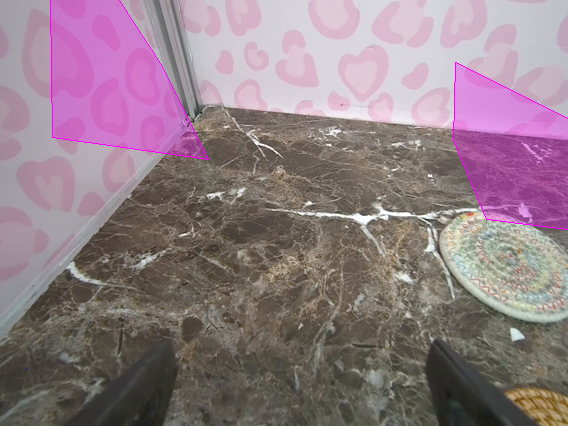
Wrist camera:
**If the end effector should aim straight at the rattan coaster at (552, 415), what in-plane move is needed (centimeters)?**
Move 15.3cm to the right and 8.9cm down.

